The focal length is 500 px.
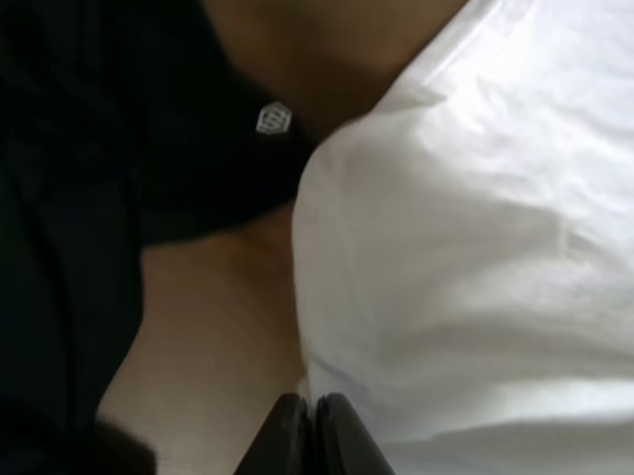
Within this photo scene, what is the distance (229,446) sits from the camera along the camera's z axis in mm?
261

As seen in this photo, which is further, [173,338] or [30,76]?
[173,338]

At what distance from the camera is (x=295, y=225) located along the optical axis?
0.894 ft

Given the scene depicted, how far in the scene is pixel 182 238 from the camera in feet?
0.869

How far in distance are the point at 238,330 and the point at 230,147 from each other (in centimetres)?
9.9

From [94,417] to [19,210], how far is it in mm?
109

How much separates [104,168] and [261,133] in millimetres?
83

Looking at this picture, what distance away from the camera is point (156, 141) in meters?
0.266

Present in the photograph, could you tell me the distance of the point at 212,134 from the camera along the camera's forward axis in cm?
27.1

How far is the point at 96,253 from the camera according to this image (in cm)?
25.1

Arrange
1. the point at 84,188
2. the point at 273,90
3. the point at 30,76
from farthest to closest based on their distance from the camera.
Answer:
the point at 273,90 > the point at 84,188 > the point at 30,76

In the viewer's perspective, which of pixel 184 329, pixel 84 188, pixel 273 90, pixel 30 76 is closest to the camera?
pixel 30 76

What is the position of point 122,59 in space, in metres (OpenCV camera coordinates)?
(-0.104, -0.095, 0.267)

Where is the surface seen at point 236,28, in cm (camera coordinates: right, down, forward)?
(-4.7, -12.3, 29.5)

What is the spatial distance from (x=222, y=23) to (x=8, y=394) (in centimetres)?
22.8

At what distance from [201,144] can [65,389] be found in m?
0.141

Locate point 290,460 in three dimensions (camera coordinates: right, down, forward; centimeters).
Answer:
(-0.4, 3.1, 6.8)

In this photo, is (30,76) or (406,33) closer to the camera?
(30,76)

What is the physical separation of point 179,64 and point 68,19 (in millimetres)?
59

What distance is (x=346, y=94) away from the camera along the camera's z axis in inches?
11.75

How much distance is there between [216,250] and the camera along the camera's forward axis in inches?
10.81

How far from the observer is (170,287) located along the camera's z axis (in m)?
0.268

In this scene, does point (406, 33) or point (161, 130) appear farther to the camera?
point (406, 33)
